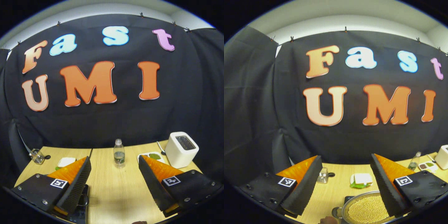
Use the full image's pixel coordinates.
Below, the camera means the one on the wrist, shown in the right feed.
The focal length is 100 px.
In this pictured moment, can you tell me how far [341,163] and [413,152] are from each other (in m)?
0.683

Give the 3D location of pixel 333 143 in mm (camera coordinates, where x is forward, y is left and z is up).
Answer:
(755, 26, -284)

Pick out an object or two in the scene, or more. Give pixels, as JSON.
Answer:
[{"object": "pot", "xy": [362, 210]}]

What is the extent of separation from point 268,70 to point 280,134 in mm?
673

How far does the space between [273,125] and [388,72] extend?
1.022 m

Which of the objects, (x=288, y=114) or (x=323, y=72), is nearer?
(x=323, y=72)

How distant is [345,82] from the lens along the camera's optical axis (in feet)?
2.179

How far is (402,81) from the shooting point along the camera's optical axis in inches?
22.26

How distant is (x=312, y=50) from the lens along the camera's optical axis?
2.254 feet

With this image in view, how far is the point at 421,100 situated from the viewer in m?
0.571

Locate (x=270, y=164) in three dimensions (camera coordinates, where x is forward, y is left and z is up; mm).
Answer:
(551, 533, -456)

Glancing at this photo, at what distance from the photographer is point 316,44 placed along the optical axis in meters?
0.677

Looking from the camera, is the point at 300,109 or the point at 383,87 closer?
the point at 383,87

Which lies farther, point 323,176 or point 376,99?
point 376,99

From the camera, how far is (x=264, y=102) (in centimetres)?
64.9

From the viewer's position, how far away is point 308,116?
30.31 inches

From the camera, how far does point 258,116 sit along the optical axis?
22.64 inches

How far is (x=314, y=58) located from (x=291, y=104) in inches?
19.06
